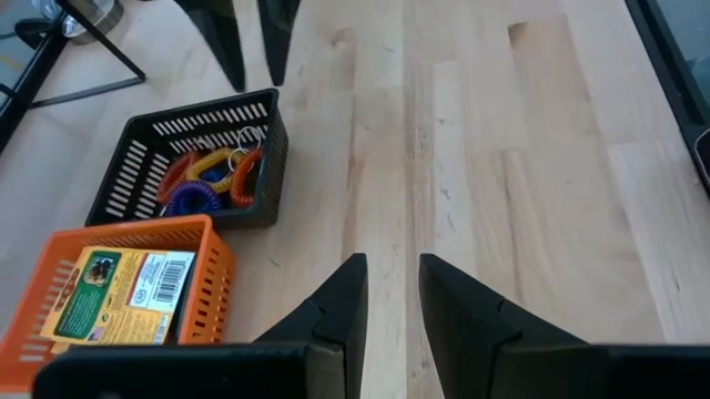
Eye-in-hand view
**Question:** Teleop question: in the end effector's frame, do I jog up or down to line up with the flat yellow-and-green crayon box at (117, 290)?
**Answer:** down

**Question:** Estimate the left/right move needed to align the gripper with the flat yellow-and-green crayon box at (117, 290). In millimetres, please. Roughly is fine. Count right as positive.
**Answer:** -182

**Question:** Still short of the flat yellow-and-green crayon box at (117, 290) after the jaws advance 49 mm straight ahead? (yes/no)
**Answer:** yes

